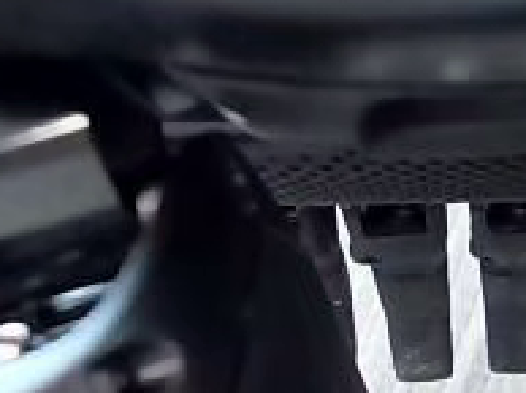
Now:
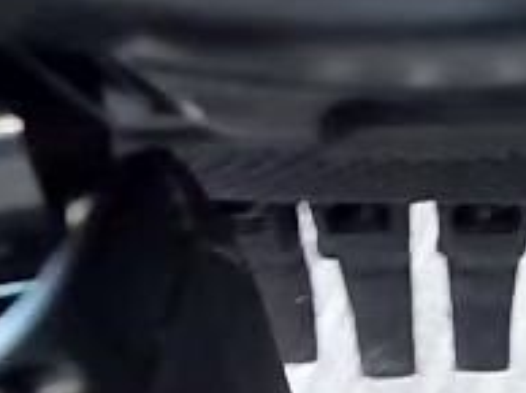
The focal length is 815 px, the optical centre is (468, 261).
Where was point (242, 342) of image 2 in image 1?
on the gripper
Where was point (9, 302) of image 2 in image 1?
moved
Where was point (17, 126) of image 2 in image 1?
moved
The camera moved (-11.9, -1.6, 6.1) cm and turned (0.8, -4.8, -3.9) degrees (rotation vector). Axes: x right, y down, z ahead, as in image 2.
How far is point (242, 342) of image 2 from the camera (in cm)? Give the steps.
In image 1: it moves with the camera, so can't triangulate
Depth ≈ 6.7 cm
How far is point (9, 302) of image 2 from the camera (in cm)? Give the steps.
In image 1: it moved, so can't triangulate
Depth ≈ 5.6 cm
